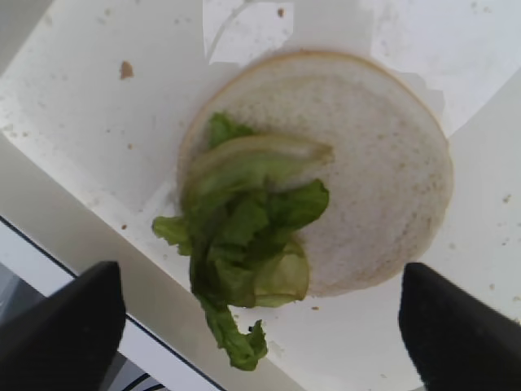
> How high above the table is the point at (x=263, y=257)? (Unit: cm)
3.2 cm.
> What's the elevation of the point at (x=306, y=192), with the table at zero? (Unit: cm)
2.2 cm.
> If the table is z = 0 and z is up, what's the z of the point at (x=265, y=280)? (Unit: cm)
2.9 cm.
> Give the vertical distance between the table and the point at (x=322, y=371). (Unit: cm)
0.0 cm.
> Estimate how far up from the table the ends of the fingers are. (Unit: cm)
5.1 cm.
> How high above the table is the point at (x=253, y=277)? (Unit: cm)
3.4 cm.
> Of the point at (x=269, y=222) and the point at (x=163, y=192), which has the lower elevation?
The point at (x=163, y=192).
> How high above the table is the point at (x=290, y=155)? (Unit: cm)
1.9 cm.
